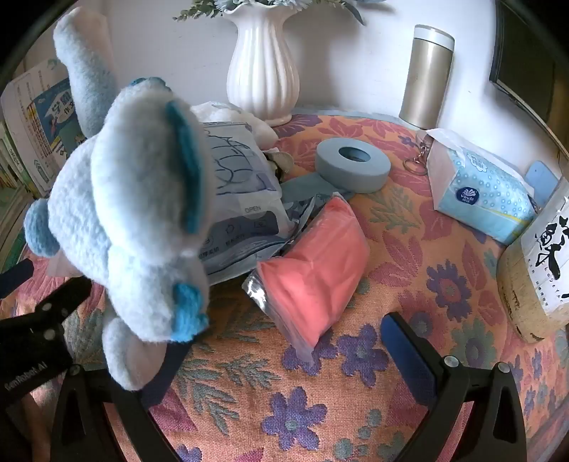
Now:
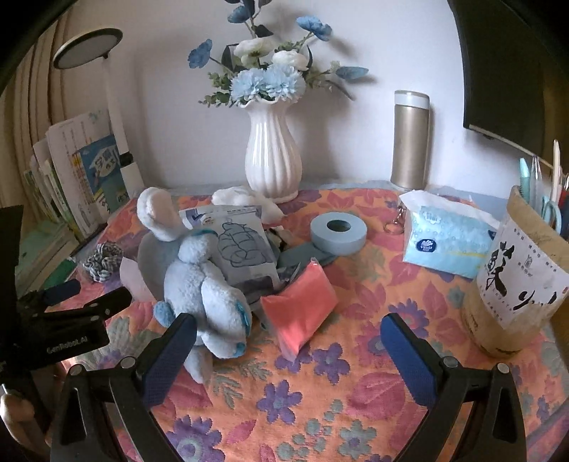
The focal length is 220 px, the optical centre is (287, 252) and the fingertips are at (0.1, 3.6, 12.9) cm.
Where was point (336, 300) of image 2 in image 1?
[369, 258]
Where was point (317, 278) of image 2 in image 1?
[347, 225]
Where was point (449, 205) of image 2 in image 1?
[484, 154]
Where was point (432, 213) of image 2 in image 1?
[476, 158]
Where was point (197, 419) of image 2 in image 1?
[180, 447]
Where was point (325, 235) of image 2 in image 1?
[338, 163]
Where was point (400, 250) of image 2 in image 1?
[429, 195]
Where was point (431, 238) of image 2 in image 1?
[475, 188]
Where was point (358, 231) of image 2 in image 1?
[380, 163]
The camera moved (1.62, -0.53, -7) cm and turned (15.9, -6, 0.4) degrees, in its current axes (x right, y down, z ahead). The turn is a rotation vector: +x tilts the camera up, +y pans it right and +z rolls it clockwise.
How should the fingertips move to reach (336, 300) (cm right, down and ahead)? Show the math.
Same point in image 1: (369, 258)
Lens distortion: small
With the camera's turn undone = (369, 258) rotated by (-15.9, 6, -0.4) degrees = (402, 322)
Parallax in x = 402 - 336 = 66 px
Pixels from centre = 402 - 287 = 115 px
Depth = (focal length × move right - pixels from centre × move ahead) / parallax = (220 × 1.62 - 115 × (-7)) / 66 = (356.4 - (-805)) / 66 = 1161.4 / 66 = 17.6 cm
Right of the camera ≈ 4.1 cm
Down from the camera ≈ 4.0 cm
Offset = (right, down, depth) - fingertips = (4.1, 4.0, 17.6) - (0.1, 3.6, 12.9) = (4.0, 0.4, 4.7) cm
Is that point where the fingertips would close? no
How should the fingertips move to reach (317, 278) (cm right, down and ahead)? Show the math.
Same point in image 1: (347, 225)
Lens distortion: small
With the camera's turn undone = (347, 225) rotated by (-15.9, 6, -0.4) degrees = (373, 286)
Parallax in x = 373 - 317 = 56 px
Pixels from centre = 373 - 287 = 86 px
Depth = (focal length × move right - pixels from centre × move ahead) / parallax = (220 × 1.62 - 86 × (-7)) / 56 = (356.4 - (-602)) / 56 = 958.4 / 56 = 17.1 cm
Right of the camera = (x - centre x) × depth / focal length = (317 - 287) × 17.1 / 220 = 2.3 cm
Down from the camera = (y - centre y) × depth / focal length = (278 - 252) × 17.1 / 220 = 2.0 cm
Offset = (right, down, depth) - fingertips = (2.3, 2.0, 17.1) - (0.1, 3.6, 12.9) = (2.2, -1.6, 4.2) cm
Is that point where the fingertips would close? no
